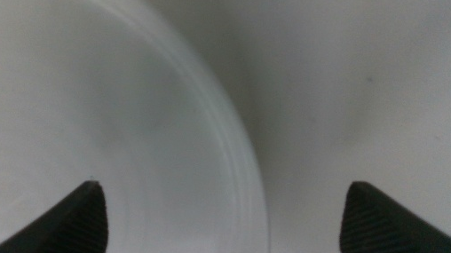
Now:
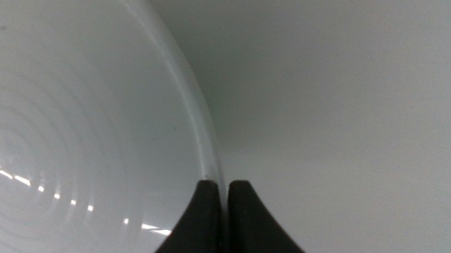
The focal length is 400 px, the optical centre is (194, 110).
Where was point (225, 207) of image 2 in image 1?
on the gripper
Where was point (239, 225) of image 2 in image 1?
on the gripper
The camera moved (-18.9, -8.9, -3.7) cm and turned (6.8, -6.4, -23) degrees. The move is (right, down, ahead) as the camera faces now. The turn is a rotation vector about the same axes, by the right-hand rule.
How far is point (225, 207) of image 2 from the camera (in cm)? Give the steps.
Same point in image 1: it moves with the camera, so can't triangulate
Depth ≈ 11.8 cm
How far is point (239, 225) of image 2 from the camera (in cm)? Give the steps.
Same point in image 1: it moves with the camera, so can't triangulate
Depth ≈ 9.2 cm
